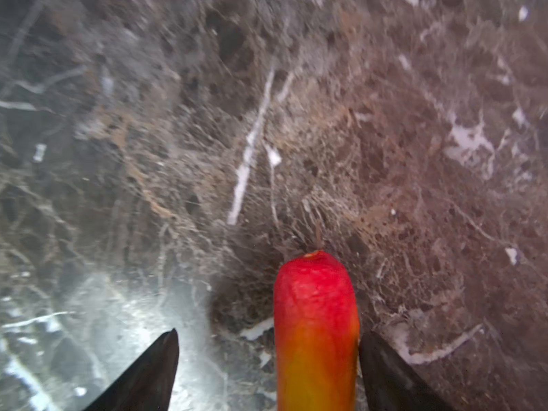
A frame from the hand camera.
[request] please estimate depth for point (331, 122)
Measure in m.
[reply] Approximately 0.131 metres.
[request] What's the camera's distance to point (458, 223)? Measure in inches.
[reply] Maybe 5.1 inches.
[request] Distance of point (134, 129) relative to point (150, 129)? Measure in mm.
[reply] Roughly 8 millimetres.
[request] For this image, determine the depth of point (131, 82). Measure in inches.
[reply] I'd say 5.0 inches.
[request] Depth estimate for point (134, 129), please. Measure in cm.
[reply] Roughly 12.4 centimetres.
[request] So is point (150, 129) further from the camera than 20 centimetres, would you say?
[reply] No.
